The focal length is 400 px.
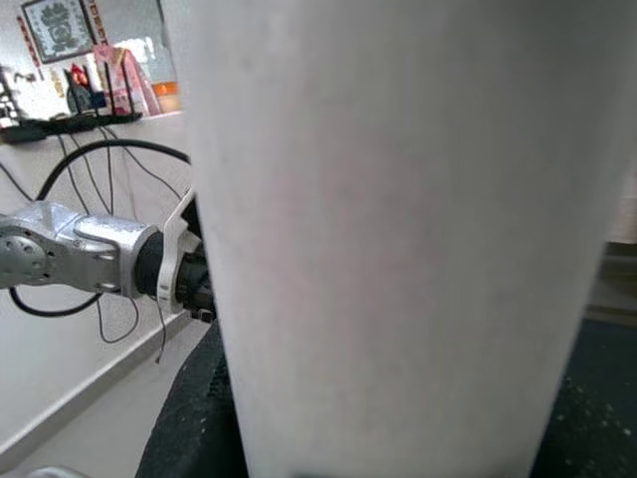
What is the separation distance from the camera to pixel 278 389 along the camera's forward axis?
2.46 inches

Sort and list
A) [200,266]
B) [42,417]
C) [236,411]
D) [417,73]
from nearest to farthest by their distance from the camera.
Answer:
[417,73], [236,411], [200,266], [42,417]

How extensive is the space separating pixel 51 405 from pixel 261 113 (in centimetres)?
141.3

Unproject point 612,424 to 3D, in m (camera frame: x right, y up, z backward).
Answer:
(0.045, -0.029, -0.063)

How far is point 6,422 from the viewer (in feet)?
3.456

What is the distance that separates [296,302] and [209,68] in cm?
3.3

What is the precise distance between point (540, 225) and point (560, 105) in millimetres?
15

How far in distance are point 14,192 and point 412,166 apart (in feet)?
4.085

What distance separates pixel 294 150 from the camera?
51mm

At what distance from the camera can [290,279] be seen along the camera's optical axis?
5.6 centimetres

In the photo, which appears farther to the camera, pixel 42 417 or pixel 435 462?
pixel 42 417

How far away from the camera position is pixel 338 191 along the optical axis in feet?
0.167

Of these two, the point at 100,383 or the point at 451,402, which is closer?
the point at 451,402

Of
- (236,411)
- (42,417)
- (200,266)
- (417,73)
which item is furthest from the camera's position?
(42,417)

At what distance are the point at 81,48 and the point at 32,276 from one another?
4.044 feet

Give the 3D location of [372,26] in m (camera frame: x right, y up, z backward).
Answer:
(0.006, 0.024, -0.045)

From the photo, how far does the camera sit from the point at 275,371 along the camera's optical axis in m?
0.062

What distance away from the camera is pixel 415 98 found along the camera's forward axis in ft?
0.155

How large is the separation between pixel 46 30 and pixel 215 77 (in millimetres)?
1532

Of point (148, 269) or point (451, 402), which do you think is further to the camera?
point (148, 269)

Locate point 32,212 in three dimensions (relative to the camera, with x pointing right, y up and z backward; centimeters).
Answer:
(-23.2, 1.8, -32.3)

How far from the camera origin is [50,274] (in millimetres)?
320

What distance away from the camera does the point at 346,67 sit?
0.155ft
